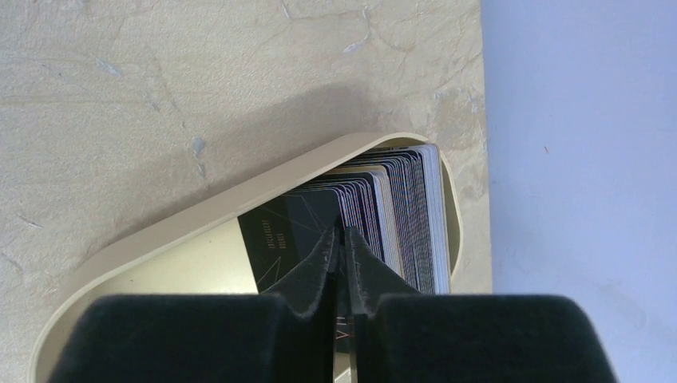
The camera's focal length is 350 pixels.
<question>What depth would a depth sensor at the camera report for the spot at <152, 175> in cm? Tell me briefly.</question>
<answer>It's roughly 15.0cm from the lens.</answer>
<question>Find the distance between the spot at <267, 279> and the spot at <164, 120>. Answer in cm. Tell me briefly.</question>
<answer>8.7cm</answer>
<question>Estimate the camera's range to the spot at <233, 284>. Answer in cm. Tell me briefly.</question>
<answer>Close to 17.5cm.</answer>
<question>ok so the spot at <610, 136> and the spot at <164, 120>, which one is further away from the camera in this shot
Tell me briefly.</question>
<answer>The spot at <610, 136> is more distant.</answer>
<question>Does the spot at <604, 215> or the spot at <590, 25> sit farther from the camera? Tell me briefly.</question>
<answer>I think the spot at <604, 215>.</answer>
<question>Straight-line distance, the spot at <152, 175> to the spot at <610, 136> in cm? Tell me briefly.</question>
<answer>About 27.1cm, straight-line.</answer>
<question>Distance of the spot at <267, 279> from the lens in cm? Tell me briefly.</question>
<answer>Maybe 17.2cm.</answer>
